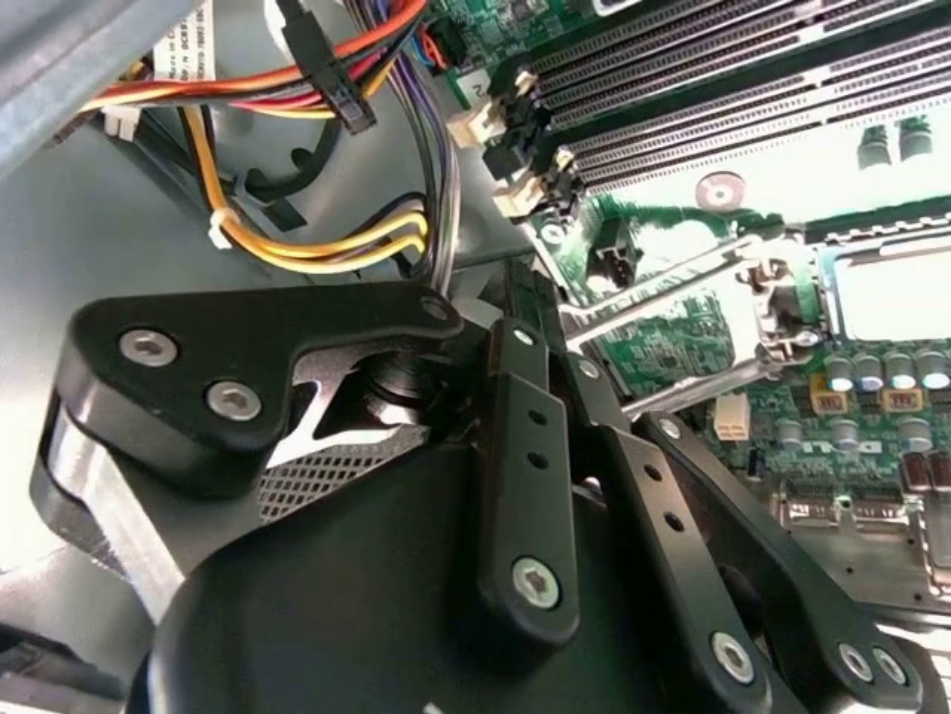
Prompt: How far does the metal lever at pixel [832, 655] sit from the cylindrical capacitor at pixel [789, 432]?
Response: 0.137 m.

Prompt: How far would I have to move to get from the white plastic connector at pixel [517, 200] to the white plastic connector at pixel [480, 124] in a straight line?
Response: 0.020 m.

